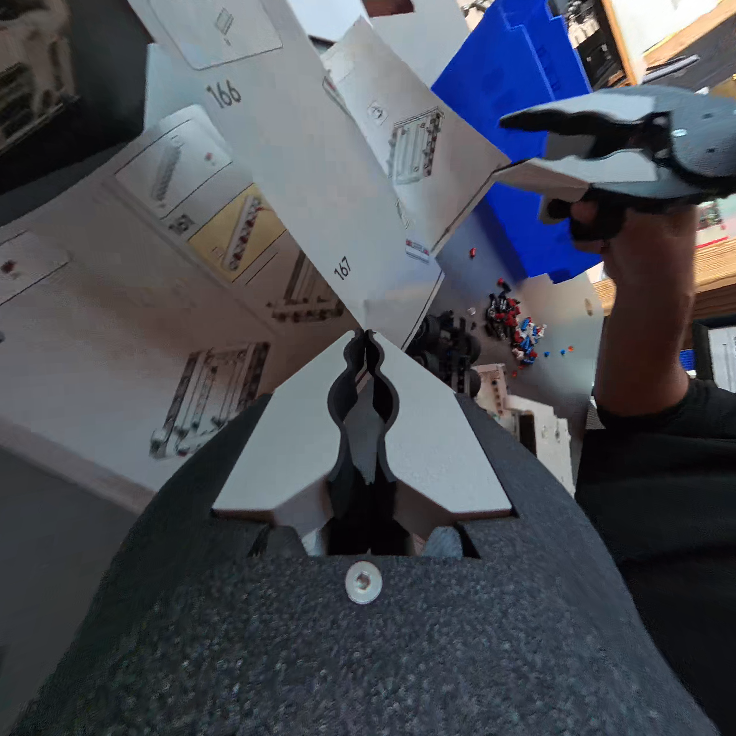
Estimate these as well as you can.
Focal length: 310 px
farther from camera: point 41,504 than point 275,415? Write 1 for yes and 0 for no. 1
For point 340,173 and point 216,492, how much farther from the camera is the first? (in cm) 8.4 centimeters
Distance, point 216,492 to point 275,415? (in cm) 2.6 centimeters
Say how far point 340,173 is from point 41,504. (in cm) 19.1 centimeters
